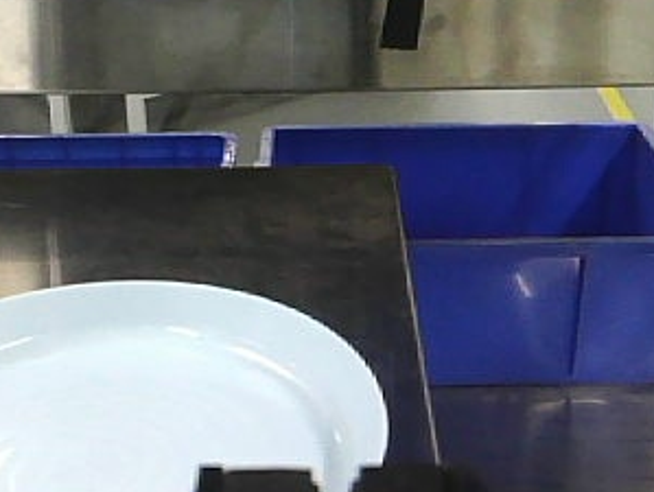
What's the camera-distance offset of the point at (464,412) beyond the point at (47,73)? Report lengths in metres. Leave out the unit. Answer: 0.676
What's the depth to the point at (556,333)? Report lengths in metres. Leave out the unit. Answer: 1.153
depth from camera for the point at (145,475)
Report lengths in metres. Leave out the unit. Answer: 0.313
